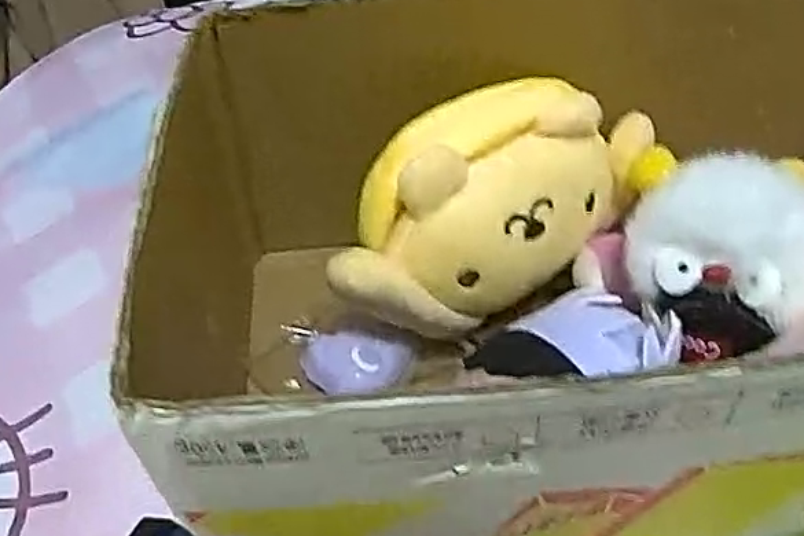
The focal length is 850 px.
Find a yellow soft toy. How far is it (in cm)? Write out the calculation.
Position in the image: (488, 194)
Edge pixels: (368, 315), (588, 95)
Span in pixels = √((588 - 368)² + (315 - 95)²) = 311 px
Physical span ≈ 9.2 cm
Depth = focal length × physical span / span in pixels = 850 × 9.2 / 311 = 25.1 cm
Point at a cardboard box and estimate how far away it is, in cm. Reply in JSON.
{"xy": [314, 503], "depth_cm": 17.4}
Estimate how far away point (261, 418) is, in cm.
14.5
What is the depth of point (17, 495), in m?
0.247
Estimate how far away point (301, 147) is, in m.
0.276
